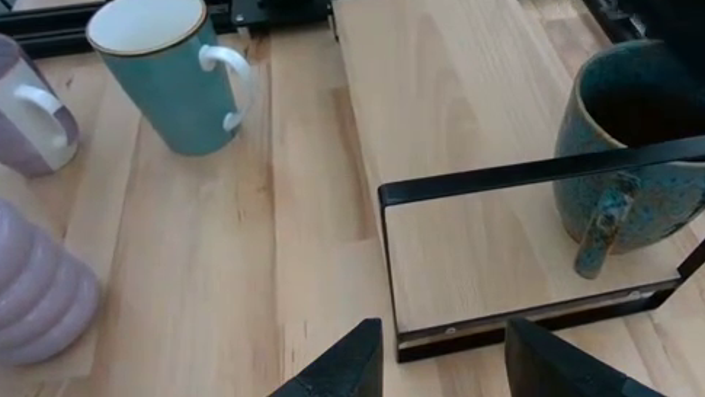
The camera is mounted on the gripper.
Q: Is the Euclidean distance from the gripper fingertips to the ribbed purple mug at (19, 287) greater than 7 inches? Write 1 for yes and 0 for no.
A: 1
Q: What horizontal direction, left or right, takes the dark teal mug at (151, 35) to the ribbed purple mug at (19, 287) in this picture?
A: Left
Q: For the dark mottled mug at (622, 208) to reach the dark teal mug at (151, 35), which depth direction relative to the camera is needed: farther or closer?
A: Farther
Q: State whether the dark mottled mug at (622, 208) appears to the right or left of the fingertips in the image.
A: Right
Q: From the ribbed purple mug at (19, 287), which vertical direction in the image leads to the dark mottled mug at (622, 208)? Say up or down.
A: Up
